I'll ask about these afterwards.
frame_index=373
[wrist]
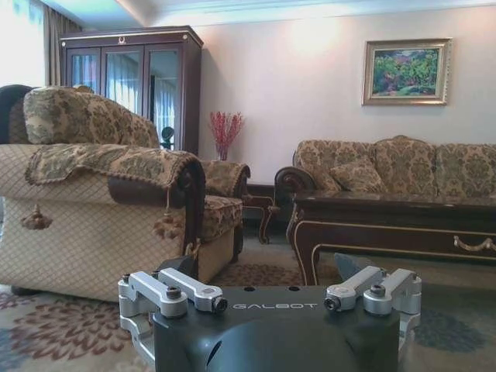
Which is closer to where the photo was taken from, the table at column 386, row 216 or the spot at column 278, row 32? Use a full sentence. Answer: Of the table at column 386, row 216 and the spot at column 278, row 32, the shallower in depth is the table at column 386, row 216.
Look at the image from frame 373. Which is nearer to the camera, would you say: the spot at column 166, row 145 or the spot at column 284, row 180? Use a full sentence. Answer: Depth-wise, of the spot at column 166, row 145 and the spot at column 284, row 180, the nearer is the spot at column 284, row 180.
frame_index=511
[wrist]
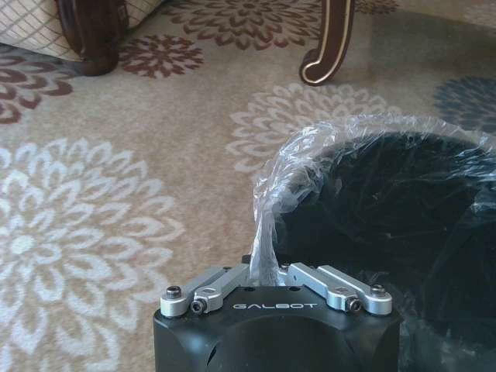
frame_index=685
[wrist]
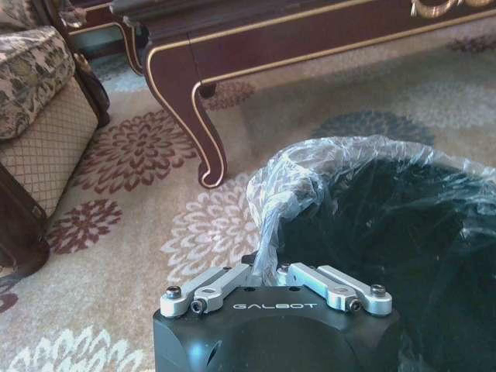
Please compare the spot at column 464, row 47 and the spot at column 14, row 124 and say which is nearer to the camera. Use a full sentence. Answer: In the comparison between the spot at column 464, row 47 and the spot at column 14, row 124, the closer to the camera is the spot at column 14, row 124.
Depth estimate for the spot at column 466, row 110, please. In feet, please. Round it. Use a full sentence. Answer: Seen from the camera, the spot at column 466, row 110 lies at a depth of 3 ft.
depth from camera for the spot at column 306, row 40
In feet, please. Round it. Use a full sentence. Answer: The distance from the camera to the spot at column 306, row 40 is 2 ft.
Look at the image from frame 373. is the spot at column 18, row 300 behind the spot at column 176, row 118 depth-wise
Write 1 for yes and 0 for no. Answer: 0
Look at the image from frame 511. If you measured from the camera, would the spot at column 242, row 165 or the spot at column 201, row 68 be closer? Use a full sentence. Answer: Out of the spot at column 242, row 165 and the spot at column 201, row 68, closest to the camera is the spot at column 242, row 165.
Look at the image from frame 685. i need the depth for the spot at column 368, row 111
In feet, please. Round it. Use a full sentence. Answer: From the lens, the spot at column 368, row 111 is about 4 ft away.
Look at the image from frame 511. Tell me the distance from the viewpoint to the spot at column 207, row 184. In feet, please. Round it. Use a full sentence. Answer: The spot at column 207, row 184 sits 2 ft from the camera.
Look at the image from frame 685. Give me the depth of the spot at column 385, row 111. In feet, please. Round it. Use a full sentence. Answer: Looking through the camera, the spot at column 385, row 111 is about 3 ft away.
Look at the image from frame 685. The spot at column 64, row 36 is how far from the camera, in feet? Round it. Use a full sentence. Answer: Seen from the camera, the spot at column 64, row 36 lies at a depth of 4 ft.
